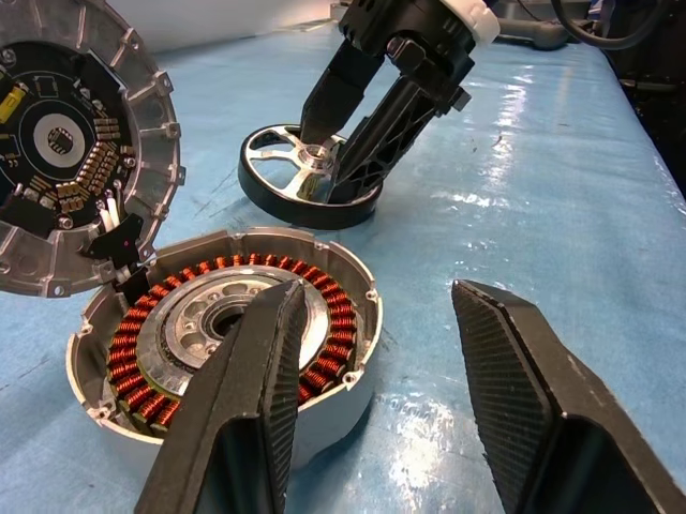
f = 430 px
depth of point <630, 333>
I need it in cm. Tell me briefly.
The z-distance from the camera to point <630, 333> is 16.7cm.
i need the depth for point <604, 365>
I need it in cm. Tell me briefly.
By my estimate, point <604, 365> is 15.3cm from the camera.
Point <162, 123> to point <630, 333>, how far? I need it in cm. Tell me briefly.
The estimated distance from point <630, 333> to point <162, 123> is 19.8cm.
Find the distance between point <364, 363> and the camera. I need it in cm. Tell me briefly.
Looking through the camera, point <364, 363> is about 11.2cm away.
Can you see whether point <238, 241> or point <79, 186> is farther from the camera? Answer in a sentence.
Of point <238, 241> and point <79, 186>, the more distant from the viewpoint is point <238, 241>.
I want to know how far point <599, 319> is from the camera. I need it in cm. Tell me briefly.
In camera coordinates, point <599, 319> has a depth of 17.3cm.
